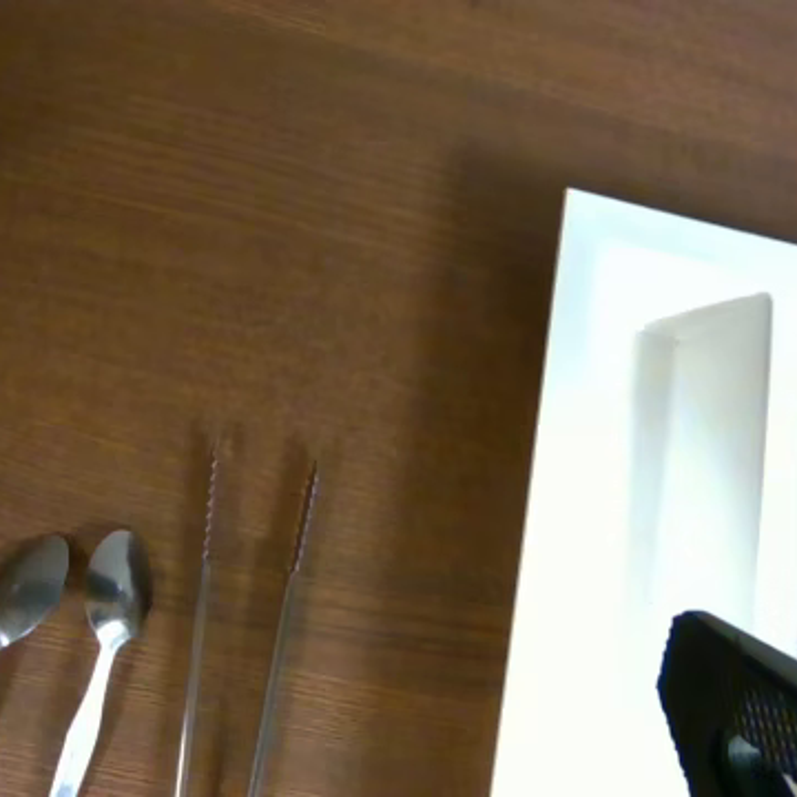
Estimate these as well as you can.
Q: Moving sideways, through which edge could the spoon located at (116, 583) leave the frame only after the longer trip: right or left?
A: right
Q: If I poke the spoon located at (116, 583) on its left side, will it slide toward the centre of the photo?
A: yes
Q: If y counts upward from the bottom of the image, does max(y of the spoon located at (116, 583), y of the white handle located at (83, 738)) equal the y of the spoon located at (116, 583)?
A: yes
